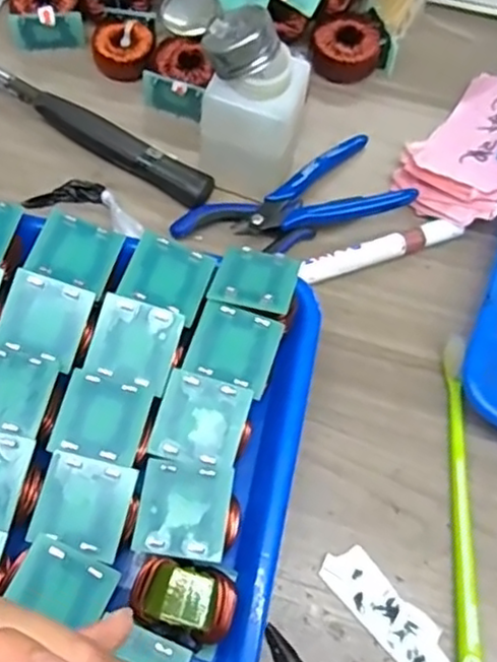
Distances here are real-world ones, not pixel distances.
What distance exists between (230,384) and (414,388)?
0.410 ft

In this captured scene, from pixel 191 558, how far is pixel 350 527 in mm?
103

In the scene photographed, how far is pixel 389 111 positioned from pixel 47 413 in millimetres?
341

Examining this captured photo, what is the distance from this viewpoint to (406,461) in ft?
1.329

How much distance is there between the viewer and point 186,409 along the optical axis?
0.360 meters

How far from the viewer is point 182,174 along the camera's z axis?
18.04 inches

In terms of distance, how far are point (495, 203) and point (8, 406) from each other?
0.319 meters

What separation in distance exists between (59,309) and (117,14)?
0.847 ft

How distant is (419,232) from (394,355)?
0.289 feet

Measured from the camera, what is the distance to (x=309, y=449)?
0.402 m

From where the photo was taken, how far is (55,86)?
1.684 feet

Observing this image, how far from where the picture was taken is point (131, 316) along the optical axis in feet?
1.231

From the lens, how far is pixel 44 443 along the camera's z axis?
1.137 ft

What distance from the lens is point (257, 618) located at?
0.332 metres

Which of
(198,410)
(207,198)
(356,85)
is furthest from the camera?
(356,85)

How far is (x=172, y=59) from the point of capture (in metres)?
0.494

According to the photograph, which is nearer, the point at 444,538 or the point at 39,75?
the point at 444,538

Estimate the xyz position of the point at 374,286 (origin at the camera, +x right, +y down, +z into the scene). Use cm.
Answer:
(8.1, -2.7, 46.3)

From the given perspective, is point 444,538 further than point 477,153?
No

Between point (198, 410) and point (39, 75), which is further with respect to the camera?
point (39, 75)

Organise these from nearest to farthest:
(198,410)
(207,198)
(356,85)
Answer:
(198,410) < (207,198) < (356,85)

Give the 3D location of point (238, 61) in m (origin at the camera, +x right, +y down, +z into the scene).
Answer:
(-0.007, -0.146, 0.390)

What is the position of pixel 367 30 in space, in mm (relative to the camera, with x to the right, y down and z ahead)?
(83, -212, 516)
